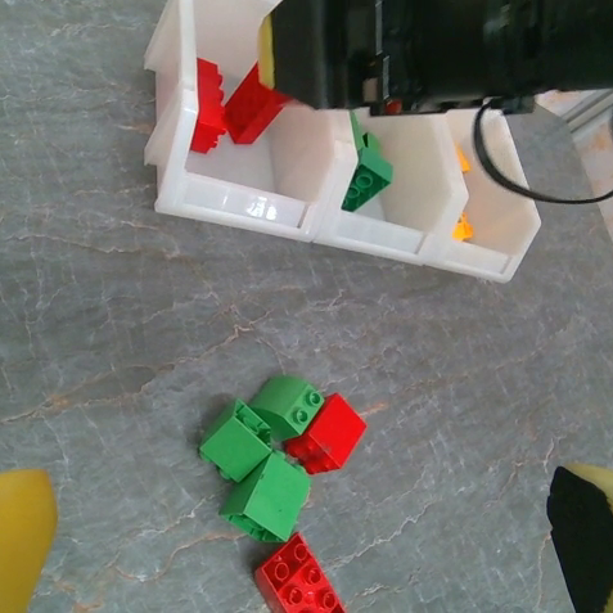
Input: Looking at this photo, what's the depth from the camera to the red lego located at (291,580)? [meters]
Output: 0.283 m
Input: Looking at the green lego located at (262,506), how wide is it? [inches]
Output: 1.4 in
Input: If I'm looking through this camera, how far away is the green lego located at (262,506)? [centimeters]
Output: 27.8 cm
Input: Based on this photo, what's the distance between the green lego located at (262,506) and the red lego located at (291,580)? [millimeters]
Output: 46 mm
